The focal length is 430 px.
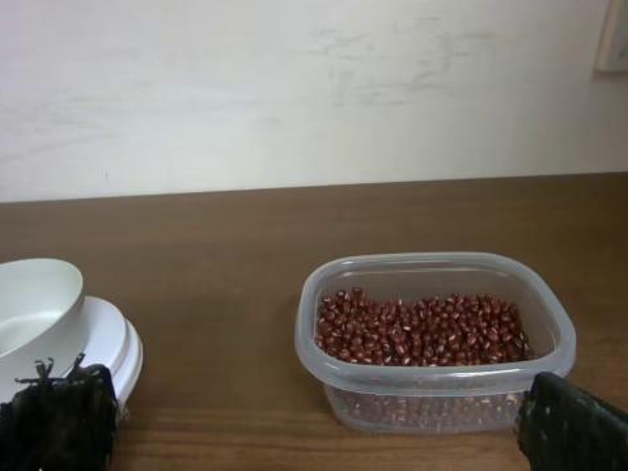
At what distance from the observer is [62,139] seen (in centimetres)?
61.8

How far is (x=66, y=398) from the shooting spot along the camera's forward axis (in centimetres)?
7.9

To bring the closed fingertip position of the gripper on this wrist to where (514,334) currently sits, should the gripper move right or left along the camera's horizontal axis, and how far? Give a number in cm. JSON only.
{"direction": "right", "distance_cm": 13.2}

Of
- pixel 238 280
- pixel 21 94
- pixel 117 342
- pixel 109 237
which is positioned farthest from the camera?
pixel 21 94

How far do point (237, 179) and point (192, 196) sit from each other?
7.0cm

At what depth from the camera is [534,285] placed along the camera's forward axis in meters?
0.275

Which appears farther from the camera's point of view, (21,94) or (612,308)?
(21,94)

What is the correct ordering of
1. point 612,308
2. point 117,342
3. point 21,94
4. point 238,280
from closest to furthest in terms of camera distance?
point 117,342 < point 612,308 < point 238,280 < point 21,94

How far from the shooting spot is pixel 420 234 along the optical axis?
487 millimetres

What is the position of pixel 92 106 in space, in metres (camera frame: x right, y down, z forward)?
(-0.307, -0.179, 0.593)

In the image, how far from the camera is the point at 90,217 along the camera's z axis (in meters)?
0.599

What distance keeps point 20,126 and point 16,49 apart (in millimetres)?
106

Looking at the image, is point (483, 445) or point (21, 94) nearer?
point (483, 445)

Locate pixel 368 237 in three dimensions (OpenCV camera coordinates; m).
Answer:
(0.063, 0.002, 0.493)

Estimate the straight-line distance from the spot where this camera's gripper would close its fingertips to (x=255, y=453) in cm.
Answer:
20.5

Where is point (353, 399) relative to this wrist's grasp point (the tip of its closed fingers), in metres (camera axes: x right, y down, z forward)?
(0.021, 0.061, 0.151)

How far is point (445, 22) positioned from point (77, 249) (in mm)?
530

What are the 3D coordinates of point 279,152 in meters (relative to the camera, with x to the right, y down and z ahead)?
(-0.049, -0.119, 0.612)

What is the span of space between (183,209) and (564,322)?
49.1cm

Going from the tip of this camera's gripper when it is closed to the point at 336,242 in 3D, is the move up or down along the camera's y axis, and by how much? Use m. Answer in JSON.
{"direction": "up", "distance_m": 0.026}

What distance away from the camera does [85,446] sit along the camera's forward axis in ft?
0.280

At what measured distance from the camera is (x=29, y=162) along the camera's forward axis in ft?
2.095

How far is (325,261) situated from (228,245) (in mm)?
122

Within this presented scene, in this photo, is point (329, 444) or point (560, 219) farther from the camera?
point (560, 219)

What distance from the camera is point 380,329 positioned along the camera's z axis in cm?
28.1

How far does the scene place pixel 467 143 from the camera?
1.938 feet

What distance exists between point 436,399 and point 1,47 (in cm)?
66.8
